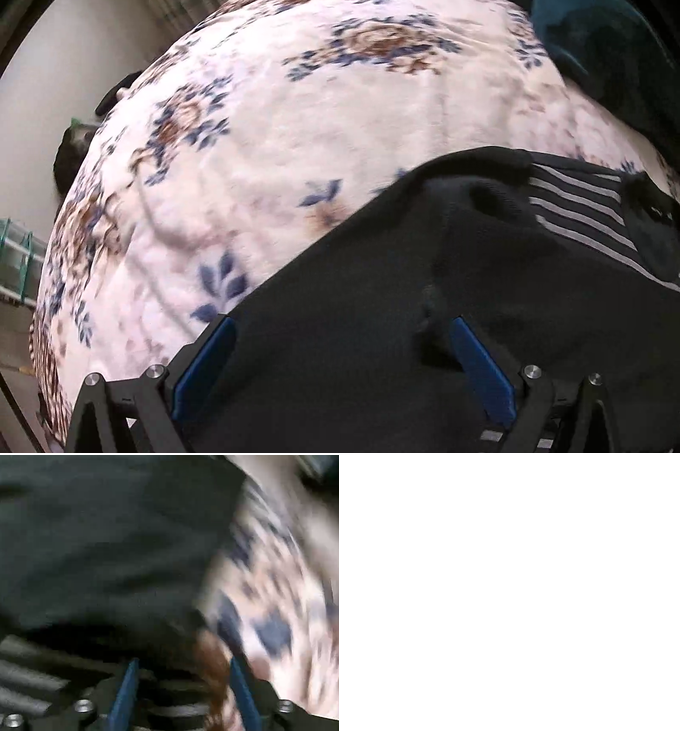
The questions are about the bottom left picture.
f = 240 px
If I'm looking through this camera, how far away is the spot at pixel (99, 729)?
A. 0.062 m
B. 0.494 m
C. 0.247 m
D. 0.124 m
A
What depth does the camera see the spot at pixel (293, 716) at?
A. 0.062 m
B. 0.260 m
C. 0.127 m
A
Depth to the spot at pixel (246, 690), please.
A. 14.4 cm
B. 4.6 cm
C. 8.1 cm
C
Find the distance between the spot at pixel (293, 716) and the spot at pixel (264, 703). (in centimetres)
1.2 cm
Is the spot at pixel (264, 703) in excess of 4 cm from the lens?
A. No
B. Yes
B
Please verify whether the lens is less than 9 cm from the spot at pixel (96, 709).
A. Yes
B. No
A
